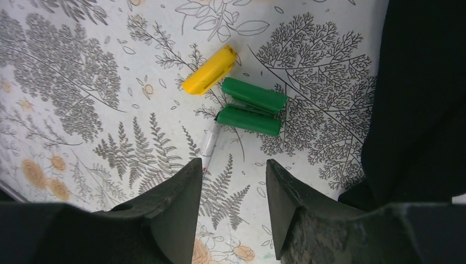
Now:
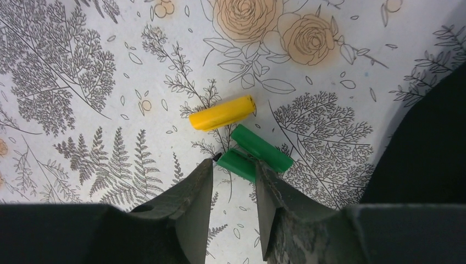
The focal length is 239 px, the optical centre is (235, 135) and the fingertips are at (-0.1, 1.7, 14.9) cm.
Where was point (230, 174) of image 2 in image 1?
[237, 132]
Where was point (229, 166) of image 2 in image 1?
[233, 122]
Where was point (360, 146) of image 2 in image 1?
[354, 60]
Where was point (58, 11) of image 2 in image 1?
[66, 33]
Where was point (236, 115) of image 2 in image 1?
[221, 69]
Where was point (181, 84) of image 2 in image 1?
[170, 59]
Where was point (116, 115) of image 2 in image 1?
[129, 107]
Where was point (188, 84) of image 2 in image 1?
[176, 57]
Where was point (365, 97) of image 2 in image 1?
[341, 4]
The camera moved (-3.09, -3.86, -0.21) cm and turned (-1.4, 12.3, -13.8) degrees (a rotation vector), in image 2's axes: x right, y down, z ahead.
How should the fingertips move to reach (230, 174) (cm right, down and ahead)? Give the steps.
In image 1: (237, 132)
Lens distortion: small
Corrected for the turn = (237, 132) rotated by (1.4, -12.3, 13.8) degrees = (187, 120)
Disparity in y = 120 - 174 = -54 px
Pixels from centre = 120 - 135 = -15 px
Depth = (focal length · move down - pixels from centre · move ahead) / disparity = (239 · (-3.86) - (-15) · (-0.21)) / (-54) = (-922.54 - 3.15) / (-54) = -925.69 / (-54) = 17.1 cm
Right of the camera = (x - centre x) · depth / focal length = (230 - 235) · 17.1 / 239 = -0.4 cm
Down from the camera = (y - centre y) · depth / focal length = (174 - 135) · 17.1 / 239 = 2.8 cm
Offset = (right, down, depth) - fingertips = (-0.4, 2.8, 17.1) - (-0.1, 1.7, 14.9) = (-0.3, 1.1, 2.2) cm
If I closed now, would that point be between the fingertips? no
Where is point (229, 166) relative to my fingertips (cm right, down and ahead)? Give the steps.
In image 1: (233, 122)
Lens distortion: small
Corrected for the turn = (233, 122) rotated by (1.4, -12.3, 13.8) degrees = (185, 109)
Disparity in y = 109 - 166 = -57 px
Pixels from centre = 109 - 135 = -26 px
Depth = (focal length · move down - pixels from centre · move ahead) / disparity = (239 · (-3.86) - (-26) · (-0.21)) / (-57) = (-922.54 - 5.46) / (-57) = -928 / (-57) = 16.3 cm
Right of the camera = (x - centre x) · depth / focal length = (229 - 235) · 16.3 / 239 = -0.4 cm
Down from the camera = (y - centre y) · depth / focal length = (166 - 135) · 16.3 / 239 = 2.1 cm
Offset = (right, down, depth) - fingertips = (-0.4, 2.1, 16.3) - (-0.1, 1.7, 14.9) = (-0.3, 0.4, 1.4) cm
If I closed now, would that point be between the fingertips? maybe
